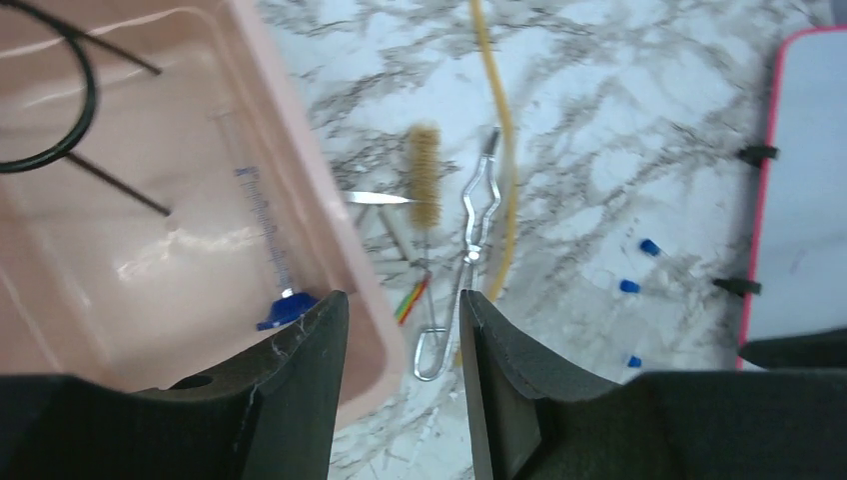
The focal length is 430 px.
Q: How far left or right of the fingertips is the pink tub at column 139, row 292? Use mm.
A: Left: 208 mm
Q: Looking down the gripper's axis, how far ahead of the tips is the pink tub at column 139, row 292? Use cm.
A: 10.0 cm
